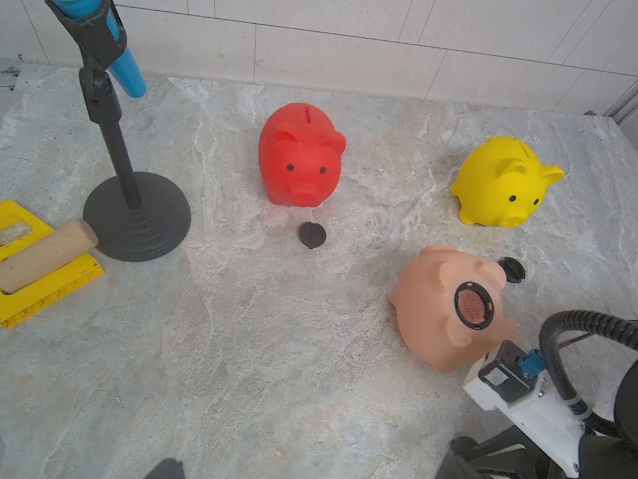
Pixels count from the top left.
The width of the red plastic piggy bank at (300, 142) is 10 cm.
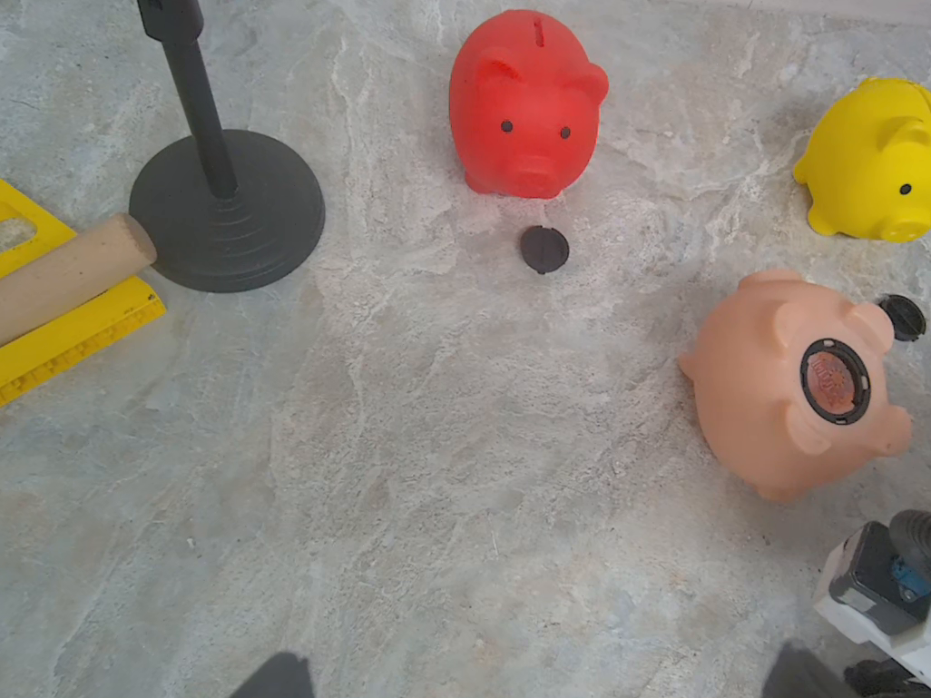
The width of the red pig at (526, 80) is 10 cm.
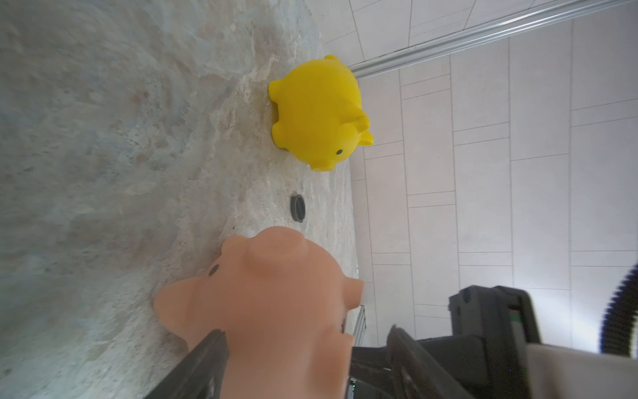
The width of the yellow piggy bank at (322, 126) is 11 cm.
